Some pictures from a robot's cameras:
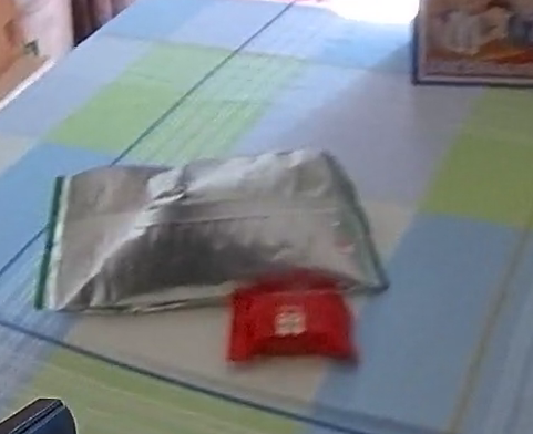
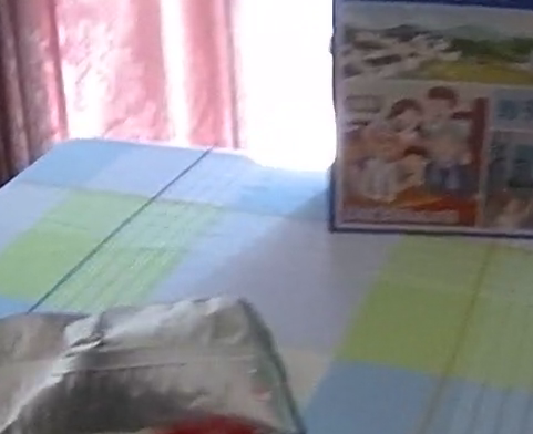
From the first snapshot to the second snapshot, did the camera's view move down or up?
up
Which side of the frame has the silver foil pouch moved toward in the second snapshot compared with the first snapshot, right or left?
left
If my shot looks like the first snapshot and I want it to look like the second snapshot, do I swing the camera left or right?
right
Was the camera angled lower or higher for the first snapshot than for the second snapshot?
lower
